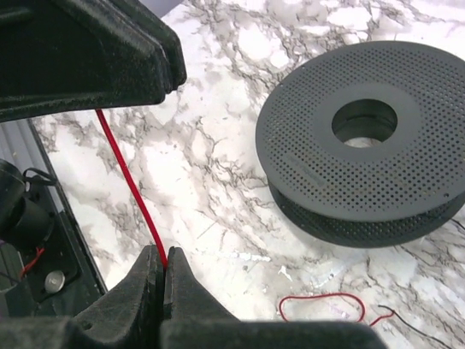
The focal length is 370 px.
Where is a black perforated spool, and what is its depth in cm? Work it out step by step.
Position in the image: (390, 91)
Endpoints: (347, 46), (418, 237)
Apparent span = sqrt((418 - 347)^2 + (237 - 46)^2) = 204 px
Physical span: about 20.3 cm
Depth = focal length * physical span / apparent span = 370 * 20.3 / 204 = 36.8 cm
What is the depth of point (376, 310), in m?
0.326
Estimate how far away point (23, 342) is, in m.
0.033
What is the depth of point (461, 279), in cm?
31.2
